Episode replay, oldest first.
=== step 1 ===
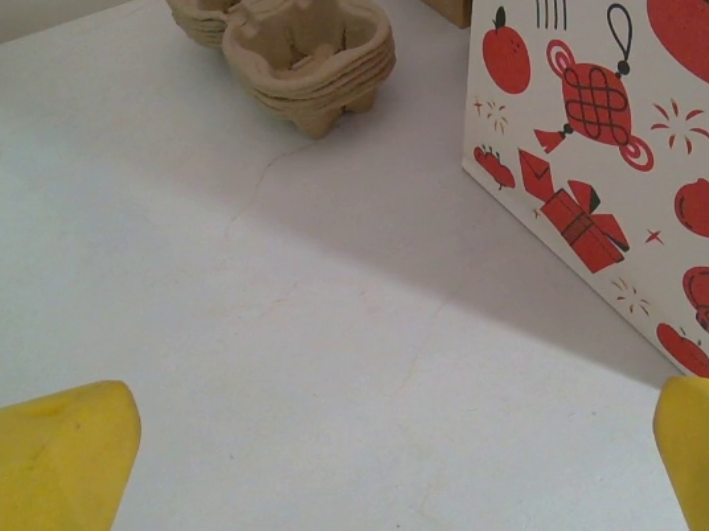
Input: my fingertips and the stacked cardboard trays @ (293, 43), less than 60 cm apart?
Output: yes
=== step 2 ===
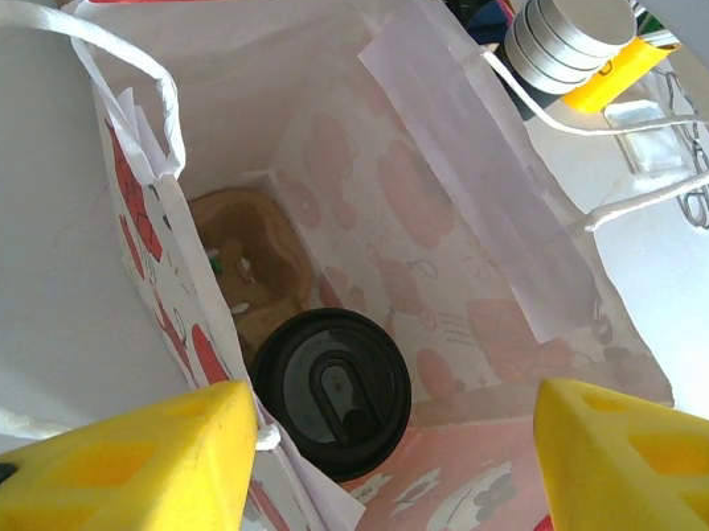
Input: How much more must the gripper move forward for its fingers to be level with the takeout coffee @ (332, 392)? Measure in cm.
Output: 13.7 cm
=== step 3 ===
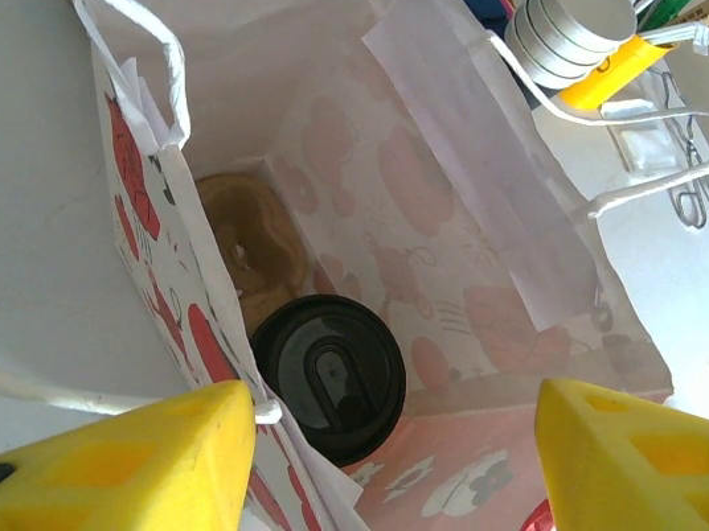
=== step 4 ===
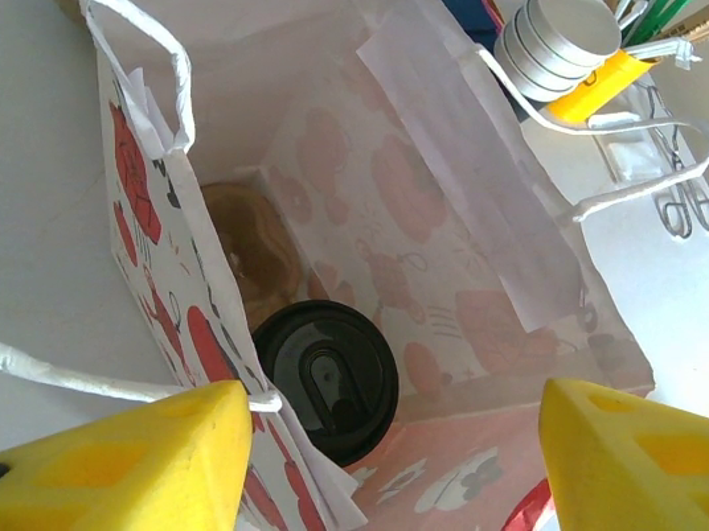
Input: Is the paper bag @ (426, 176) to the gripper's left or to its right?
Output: right
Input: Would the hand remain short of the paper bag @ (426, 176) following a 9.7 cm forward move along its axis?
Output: yes
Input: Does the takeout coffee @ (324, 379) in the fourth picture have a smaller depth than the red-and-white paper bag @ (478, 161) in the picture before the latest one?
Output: no
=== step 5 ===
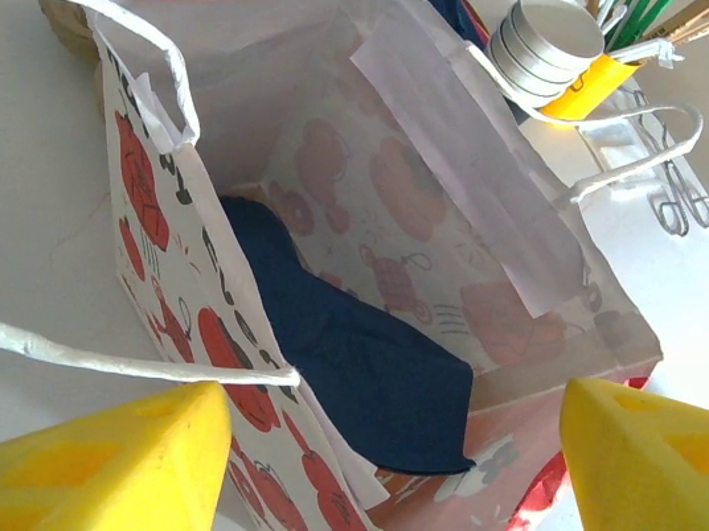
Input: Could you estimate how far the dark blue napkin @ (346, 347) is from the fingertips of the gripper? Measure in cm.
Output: 16.8 cm
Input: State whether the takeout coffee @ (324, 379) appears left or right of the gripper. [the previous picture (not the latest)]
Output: left
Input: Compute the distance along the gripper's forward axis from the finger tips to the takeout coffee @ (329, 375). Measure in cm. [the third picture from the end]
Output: 14.2 cm
